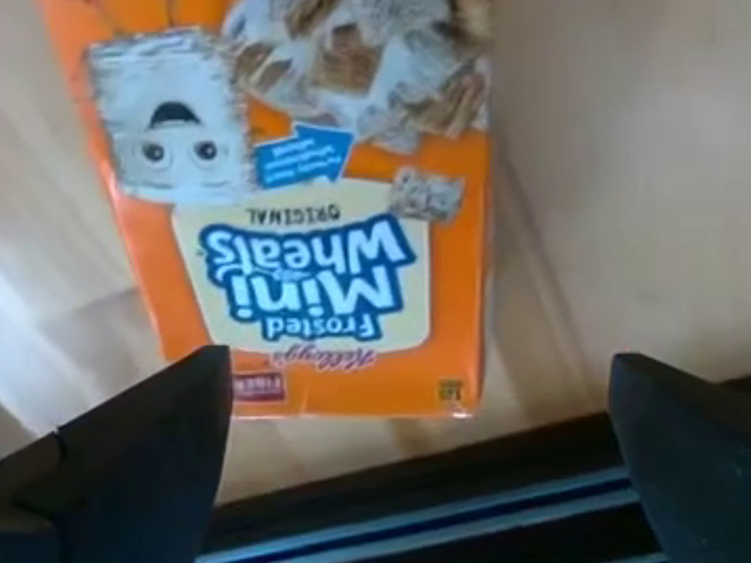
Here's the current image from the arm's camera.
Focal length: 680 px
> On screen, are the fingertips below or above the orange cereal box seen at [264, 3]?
below
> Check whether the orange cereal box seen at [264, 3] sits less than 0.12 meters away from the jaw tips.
yep
